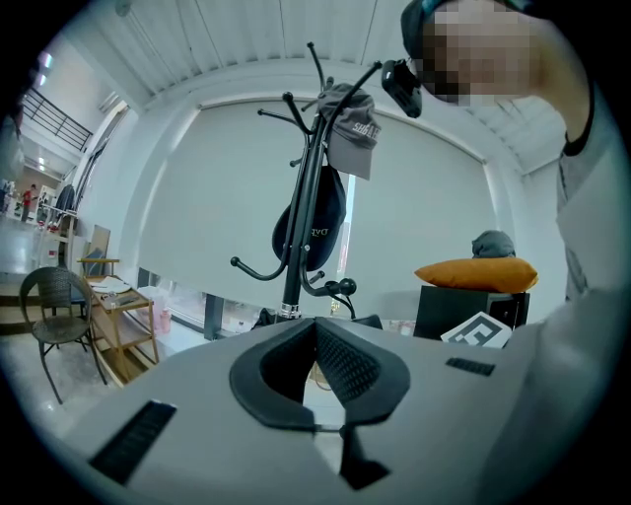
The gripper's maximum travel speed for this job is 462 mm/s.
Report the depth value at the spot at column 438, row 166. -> approximately 39.9in
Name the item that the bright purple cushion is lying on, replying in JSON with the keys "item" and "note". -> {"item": "black cabinet", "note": "The cushion is orange, not purple."}
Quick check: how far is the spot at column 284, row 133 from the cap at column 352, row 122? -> approximately 40.5in
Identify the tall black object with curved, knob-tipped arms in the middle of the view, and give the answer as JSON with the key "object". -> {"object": "coat rack"}
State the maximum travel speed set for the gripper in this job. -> The gripper's maximum travel speed is 462 mm/s.
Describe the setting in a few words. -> A bright indoor room with white walls
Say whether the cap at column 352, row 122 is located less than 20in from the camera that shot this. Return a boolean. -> true
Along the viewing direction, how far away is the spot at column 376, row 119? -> approximately 41.3in
